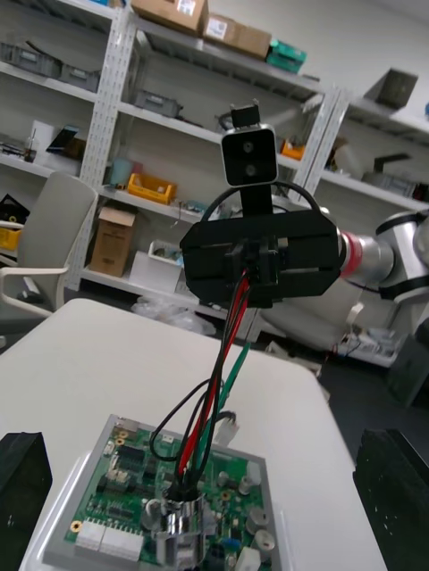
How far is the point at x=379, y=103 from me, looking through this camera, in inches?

96.6

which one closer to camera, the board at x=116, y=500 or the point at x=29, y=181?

board at x=116, y=500

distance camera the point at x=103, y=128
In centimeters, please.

240.9

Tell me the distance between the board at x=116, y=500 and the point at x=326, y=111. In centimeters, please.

273.9

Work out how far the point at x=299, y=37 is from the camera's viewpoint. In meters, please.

2.698

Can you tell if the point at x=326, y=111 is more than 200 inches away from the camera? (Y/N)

N

